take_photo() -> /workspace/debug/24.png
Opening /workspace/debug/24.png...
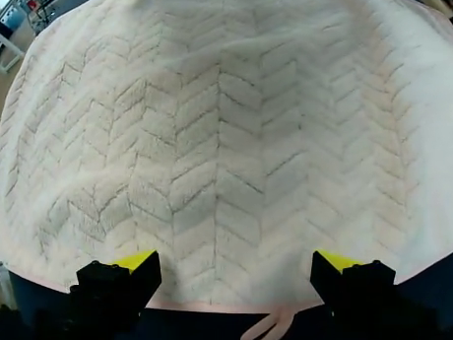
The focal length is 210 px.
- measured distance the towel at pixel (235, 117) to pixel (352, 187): 8.4 cm
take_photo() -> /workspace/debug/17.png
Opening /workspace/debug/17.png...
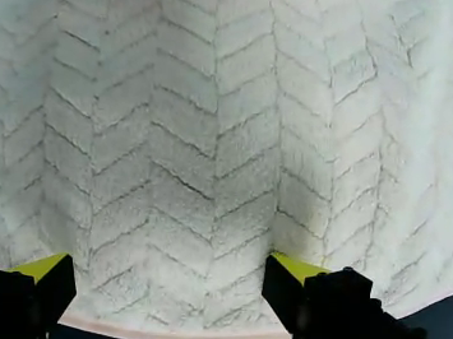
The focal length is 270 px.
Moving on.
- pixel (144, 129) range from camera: 10.8 cm
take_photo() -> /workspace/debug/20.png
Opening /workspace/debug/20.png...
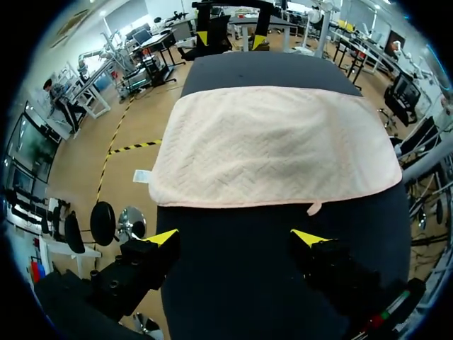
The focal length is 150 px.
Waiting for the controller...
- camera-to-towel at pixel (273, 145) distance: 29.8 cm
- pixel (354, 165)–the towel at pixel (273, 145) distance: 20.4 cm
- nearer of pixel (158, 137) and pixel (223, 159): pixel (223, 159)
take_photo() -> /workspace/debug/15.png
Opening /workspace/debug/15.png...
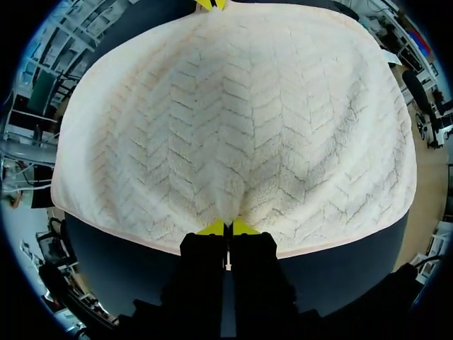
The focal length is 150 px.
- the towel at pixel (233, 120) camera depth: 12.4 cm
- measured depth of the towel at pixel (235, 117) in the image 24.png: 12.1 cm
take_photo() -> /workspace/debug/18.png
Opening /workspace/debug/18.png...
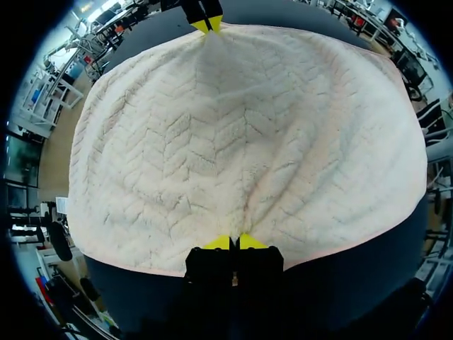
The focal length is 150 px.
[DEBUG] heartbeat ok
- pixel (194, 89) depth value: 13.3 cm
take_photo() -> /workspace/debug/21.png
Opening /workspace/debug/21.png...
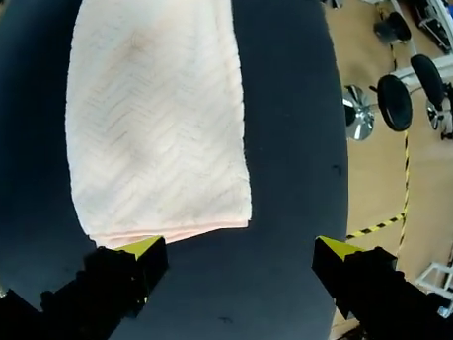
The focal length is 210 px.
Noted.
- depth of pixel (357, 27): 105.0 cm
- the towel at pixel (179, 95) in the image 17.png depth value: 11.0 cm
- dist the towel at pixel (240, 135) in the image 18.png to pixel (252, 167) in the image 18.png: 2.9 cm
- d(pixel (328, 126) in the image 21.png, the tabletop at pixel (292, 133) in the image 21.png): 5.9 cm
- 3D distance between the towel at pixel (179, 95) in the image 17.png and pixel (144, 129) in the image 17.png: 2.1 cm
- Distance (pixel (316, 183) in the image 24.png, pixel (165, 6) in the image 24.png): 19.3 cm
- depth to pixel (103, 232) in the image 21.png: 18.5 cm
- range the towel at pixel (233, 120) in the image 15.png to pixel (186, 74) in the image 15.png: 7.9 cm
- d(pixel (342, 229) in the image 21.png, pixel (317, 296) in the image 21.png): 12.1 cm
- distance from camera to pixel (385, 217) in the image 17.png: 11.6 cm
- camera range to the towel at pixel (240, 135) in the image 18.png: 12.6 cm
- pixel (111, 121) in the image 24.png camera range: 12.6 cm
